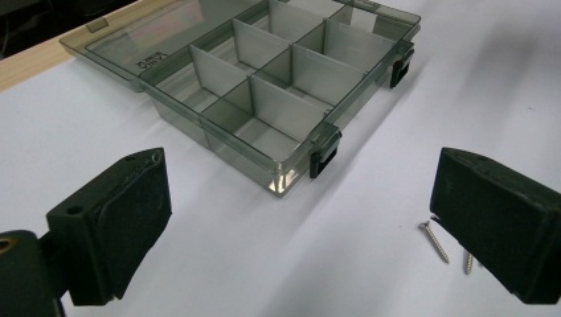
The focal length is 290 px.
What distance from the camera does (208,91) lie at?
249 mm

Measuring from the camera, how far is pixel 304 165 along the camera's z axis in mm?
181

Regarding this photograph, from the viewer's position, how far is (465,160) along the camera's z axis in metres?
0.073

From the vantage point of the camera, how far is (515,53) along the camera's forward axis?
0.279 m

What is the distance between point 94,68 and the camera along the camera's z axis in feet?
0.890

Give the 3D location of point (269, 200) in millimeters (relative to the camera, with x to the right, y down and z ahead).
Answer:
(-6, 27, 185)

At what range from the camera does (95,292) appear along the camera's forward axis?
6.2cm

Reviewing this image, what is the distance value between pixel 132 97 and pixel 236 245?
0.550 feet

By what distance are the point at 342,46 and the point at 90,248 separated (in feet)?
0.790

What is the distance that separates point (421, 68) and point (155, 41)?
0.266m

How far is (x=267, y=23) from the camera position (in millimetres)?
282

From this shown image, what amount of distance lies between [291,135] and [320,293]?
0.356 ft

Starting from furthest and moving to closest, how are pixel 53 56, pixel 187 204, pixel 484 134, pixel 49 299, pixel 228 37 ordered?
pixel 53 56 → pixel 228 37 → pixel 484 134 → pixel 187 204 → pixel 49 299

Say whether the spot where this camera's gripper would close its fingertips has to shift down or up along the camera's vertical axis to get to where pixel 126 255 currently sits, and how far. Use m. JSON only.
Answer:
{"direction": "down", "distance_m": 0.017}

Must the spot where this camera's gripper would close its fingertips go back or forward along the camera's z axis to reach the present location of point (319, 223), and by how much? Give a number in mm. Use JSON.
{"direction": "forward", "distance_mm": 61}

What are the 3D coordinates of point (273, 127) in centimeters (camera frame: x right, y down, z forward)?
(-0.4, -2.4, 22.1)

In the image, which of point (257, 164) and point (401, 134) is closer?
point (257, 164)

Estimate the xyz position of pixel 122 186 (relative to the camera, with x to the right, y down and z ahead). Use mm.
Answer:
(-39, 7, 71)

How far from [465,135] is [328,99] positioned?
0.106 meters

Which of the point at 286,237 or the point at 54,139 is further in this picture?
the point at 54,139

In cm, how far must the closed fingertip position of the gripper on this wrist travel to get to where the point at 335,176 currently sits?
8.6

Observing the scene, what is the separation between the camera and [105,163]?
8.08 inches

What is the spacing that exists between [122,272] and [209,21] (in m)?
0.311

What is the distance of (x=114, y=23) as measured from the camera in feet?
1.209

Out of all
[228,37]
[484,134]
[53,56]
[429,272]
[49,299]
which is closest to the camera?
[49,299]

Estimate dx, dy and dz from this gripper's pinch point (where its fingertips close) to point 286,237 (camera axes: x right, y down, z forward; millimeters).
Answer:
(-6, 40, 57)
